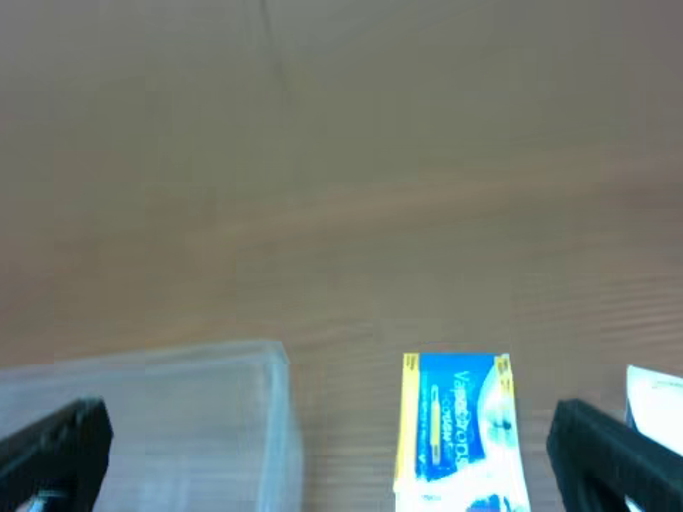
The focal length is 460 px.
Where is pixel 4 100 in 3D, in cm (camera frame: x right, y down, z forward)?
(-44.3, -20.5, 58.4)

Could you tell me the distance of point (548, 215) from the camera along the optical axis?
0.526m

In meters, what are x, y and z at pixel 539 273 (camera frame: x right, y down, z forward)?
(0.194, 0.017, 0.460)

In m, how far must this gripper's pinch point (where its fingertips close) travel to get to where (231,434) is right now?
0.323

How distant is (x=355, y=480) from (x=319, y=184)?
1.368 ft

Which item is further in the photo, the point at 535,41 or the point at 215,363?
the point at 535,41

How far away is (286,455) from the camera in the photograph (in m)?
0.360

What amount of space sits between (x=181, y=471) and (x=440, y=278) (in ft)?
0.982

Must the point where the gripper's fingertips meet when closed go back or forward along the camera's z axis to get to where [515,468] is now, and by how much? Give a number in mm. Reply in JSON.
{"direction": "forward", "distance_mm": 196}

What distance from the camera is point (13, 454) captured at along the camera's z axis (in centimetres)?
6.8

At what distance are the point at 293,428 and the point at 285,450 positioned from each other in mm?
20

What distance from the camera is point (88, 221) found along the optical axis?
0.694 metres

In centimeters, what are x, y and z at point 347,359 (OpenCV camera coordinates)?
(0.5, 9.4, 42.3)

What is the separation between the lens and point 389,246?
53.9cm

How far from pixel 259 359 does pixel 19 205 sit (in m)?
0.507

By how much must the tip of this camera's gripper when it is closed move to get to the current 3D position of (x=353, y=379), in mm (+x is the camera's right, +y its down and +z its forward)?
(14, 73, 310)

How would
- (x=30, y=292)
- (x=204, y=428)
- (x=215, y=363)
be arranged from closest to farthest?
(x=204, y=428), (x=215, y=363), (x=30, y=292)

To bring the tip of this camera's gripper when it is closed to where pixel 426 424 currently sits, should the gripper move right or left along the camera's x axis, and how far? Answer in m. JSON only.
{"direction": "right", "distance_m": 0.063}

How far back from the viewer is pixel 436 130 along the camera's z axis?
0.608 metres

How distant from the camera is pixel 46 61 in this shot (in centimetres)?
55.7

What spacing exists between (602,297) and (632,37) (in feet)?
1.089

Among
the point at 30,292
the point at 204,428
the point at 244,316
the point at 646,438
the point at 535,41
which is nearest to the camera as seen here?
the point at 646,438

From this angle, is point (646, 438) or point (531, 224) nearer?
point (646, 438)

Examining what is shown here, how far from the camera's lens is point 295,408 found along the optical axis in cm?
39.2

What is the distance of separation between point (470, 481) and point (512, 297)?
0.657 feet

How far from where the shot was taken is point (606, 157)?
0.593 m
